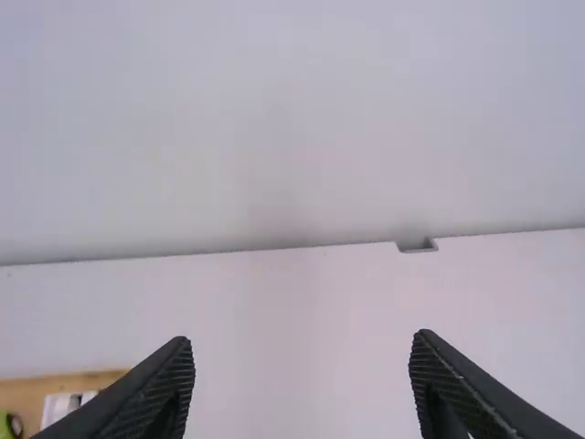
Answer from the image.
Depth reading at the point at (233, 366)? Use inches. Leave out the unit. 16.6
Can you tell how far the point at (249, 240) is from the camera? Use inches. Leave out the unit. 23.8
How far away from the viewer does the point at (34, 370) sit? Use inches. Leave out the unit. 16.3
Distance of the point at (249, 240) relative to the point at (179, 306)? Use inches. Leave out the unit. 6.4
Which one is closer up, the point at (179, 306) or the point at (424, 358)? point at (424, 358)
Quick one: depth of the point at (115, 160)? Use inches. Leave out the unit. 19.4
Range to the point at (14, 295)? Use inches. Leave out the unit. 19.8
